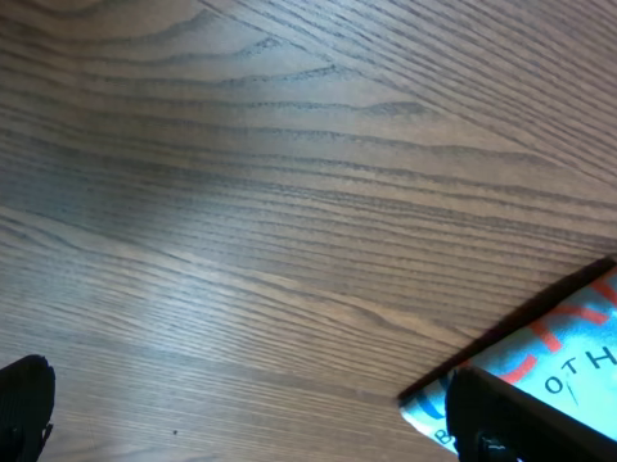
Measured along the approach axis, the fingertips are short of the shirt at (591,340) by 130 mm.
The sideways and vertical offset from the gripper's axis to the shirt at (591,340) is 210 mm to the right and 101 mm down.
